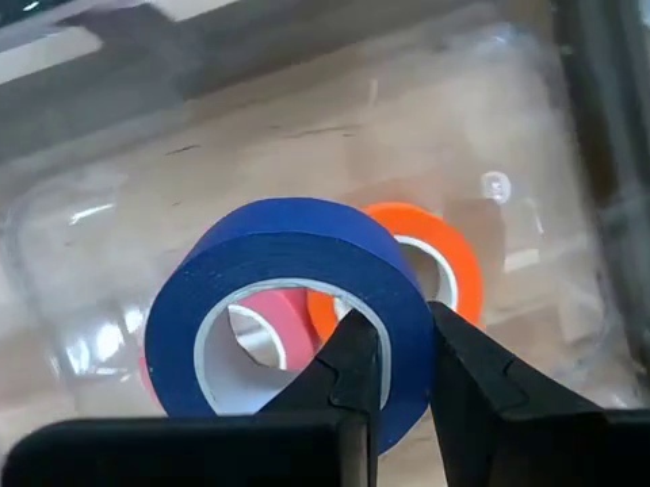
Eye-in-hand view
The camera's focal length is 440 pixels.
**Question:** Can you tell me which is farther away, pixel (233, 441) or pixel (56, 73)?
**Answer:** pixel (56, 73)

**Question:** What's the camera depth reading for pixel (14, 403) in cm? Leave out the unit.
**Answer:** 20.3

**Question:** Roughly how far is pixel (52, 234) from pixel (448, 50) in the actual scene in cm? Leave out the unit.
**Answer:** 17.7

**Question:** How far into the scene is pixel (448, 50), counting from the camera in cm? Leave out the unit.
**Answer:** 16.4

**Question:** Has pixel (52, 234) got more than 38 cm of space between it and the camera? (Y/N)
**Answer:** N

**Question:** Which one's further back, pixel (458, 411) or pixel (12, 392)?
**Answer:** pixel (12, 392)

